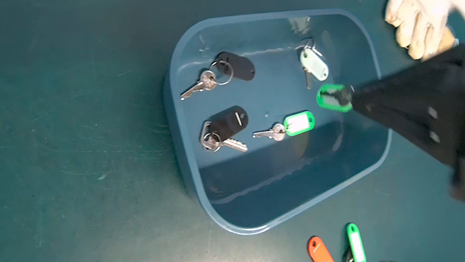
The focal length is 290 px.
Is the black-tagged key seen at (229, 121) within a radius of 0.093 m around the gripper fingertips? (yes/no)
Answer: No
How far am I from the green-tagged key seen at (356, 256), measured at the fingertips? Reply in plain English.
Answer: Straight-line range from the fingertips to the green-tagged key seen at (356, 256): 0.317 m.
